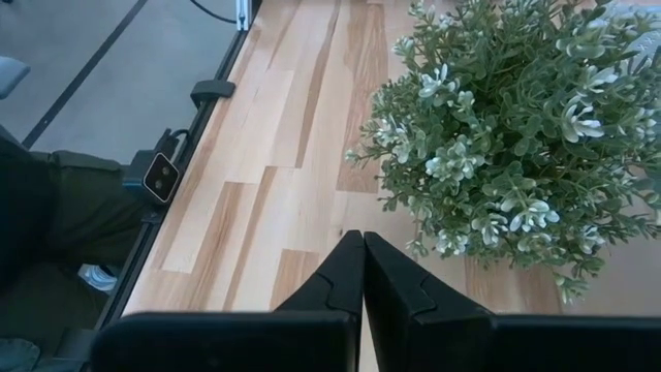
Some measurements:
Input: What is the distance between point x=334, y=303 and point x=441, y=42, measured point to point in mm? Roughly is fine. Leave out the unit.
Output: 185
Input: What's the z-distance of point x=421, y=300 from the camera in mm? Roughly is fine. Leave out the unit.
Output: 62
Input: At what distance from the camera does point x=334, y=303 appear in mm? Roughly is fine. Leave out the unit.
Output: 62
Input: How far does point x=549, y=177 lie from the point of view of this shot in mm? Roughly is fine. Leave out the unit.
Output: 182
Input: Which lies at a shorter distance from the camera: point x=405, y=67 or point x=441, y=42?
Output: point x=441, y=42
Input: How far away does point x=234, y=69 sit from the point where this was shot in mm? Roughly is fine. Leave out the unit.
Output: 504
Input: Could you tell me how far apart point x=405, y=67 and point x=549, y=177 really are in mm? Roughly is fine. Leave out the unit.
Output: 332
